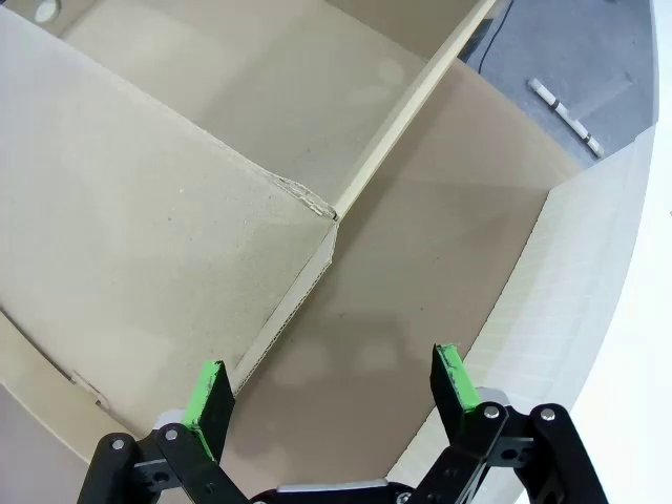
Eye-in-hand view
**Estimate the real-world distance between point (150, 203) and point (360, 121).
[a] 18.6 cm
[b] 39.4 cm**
a

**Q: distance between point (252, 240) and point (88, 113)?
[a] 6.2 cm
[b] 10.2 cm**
b

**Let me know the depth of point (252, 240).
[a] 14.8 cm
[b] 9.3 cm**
a

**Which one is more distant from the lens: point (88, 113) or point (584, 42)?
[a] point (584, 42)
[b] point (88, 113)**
a

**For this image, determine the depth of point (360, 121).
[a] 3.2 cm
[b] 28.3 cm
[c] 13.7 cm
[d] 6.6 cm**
b

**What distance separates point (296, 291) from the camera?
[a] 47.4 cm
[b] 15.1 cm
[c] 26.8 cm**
b

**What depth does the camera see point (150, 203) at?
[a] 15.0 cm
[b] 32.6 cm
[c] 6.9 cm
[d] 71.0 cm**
a

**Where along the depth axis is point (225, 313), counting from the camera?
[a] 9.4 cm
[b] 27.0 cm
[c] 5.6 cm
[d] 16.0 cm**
d

